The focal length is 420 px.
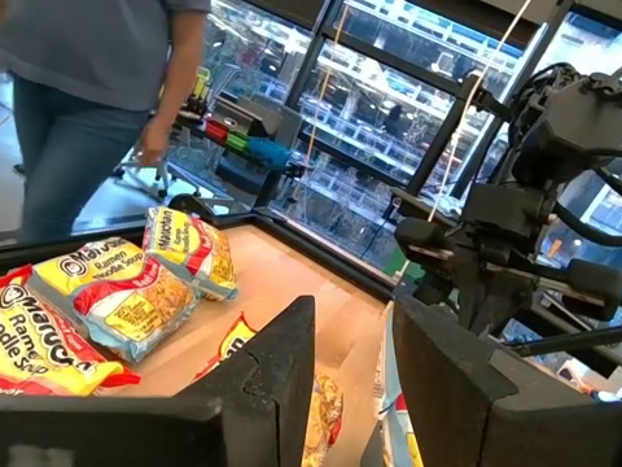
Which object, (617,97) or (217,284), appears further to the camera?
(217,284)

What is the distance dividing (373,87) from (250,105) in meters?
1.343

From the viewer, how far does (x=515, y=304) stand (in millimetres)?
358

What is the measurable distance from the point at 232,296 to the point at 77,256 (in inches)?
7.45

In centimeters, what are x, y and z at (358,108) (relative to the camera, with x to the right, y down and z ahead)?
(36.7, -97.0, 326.3)

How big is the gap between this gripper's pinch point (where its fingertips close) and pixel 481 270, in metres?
0.290

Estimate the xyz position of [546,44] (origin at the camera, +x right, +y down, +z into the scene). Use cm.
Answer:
(158.9, -127.4, 280.9)

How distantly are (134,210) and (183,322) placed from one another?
257.6 cm

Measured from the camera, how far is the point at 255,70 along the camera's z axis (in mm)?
3421

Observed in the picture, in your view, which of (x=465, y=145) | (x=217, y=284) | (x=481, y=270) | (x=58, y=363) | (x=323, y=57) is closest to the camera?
(x=58, y=363)

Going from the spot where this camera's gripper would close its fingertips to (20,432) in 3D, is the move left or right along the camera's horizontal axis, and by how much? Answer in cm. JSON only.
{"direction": "left", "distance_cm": 3.6}

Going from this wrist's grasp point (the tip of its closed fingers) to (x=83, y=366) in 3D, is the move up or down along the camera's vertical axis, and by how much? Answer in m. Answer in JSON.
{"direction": "down", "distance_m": 0.063}

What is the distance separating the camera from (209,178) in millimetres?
3449

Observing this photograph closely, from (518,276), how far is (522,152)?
4.23 inches

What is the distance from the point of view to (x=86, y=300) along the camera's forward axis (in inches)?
12.73

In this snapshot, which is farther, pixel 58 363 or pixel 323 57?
pixel 323 57

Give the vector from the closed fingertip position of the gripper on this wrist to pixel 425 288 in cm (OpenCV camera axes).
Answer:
(19.1, 7.7, 62.7)

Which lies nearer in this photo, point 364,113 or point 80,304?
point 80,304

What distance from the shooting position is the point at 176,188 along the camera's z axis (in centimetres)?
338.5

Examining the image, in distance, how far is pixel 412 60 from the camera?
10.090 feet

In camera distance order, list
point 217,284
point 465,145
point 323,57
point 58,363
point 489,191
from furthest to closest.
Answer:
point 323,57, point 465,145, point 217,284, point 489,191, point 58,363

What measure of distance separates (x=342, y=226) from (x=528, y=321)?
8.027ft

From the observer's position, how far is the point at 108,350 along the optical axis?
0.327 m

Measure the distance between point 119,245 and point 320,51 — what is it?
3.184 meters

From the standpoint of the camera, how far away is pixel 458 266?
0.372m

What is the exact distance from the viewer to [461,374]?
0.066 meters

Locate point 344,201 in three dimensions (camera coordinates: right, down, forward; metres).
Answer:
(0.268, -0.257, 3.416)
